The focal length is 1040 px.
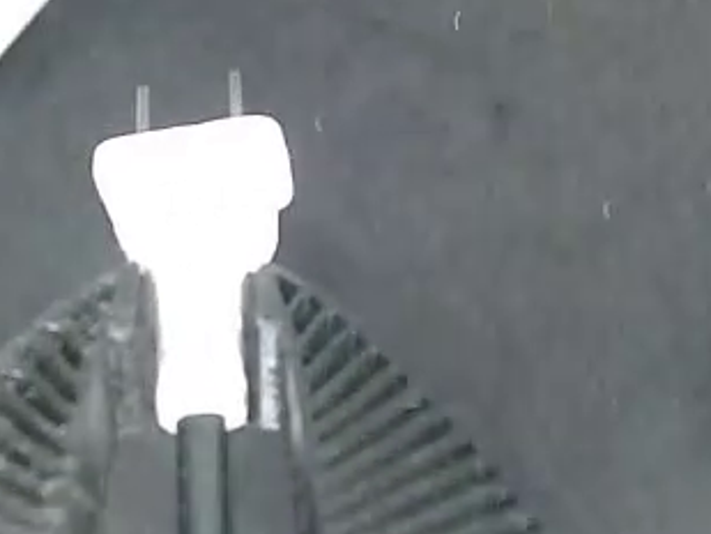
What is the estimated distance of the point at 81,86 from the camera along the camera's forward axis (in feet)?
0.638

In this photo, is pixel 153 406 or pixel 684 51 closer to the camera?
pixel 153 406

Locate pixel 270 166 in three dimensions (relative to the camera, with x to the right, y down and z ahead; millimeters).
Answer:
(-11, -13, 137)

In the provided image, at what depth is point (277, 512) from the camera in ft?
0.731

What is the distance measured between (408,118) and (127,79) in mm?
60

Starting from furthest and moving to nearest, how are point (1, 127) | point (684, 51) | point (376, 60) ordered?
point (684, 51) → point (376, 60) → point (1, 127)

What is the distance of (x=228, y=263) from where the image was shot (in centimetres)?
13.1

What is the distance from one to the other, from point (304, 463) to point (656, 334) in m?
0.171

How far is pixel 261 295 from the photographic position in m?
0.126

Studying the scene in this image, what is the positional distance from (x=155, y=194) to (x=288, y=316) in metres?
0.026

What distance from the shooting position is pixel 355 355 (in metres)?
0.114

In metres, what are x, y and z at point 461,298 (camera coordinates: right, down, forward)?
(0.023, 0.007, 0.234)

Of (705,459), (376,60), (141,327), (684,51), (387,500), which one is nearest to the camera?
(387,500)

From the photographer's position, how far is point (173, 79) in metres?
0.200

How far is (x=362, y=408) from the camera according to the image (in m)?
0.105

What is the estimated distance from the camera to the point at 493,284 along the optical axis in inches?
9.29

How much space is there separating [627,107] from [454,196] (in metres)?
0.046

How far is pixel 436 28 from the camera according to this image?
0.713ft

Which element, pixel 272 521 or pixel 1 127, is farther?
pixel 272 521

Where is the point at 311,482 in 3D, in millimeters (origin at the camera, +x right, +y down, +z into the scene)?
(-4, 19, 97)

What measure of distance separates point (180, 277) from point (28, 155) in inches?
3.11

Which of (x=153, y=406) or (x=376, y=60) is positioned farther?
(x=376, y=60)

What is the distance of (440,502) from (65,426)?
36 mm
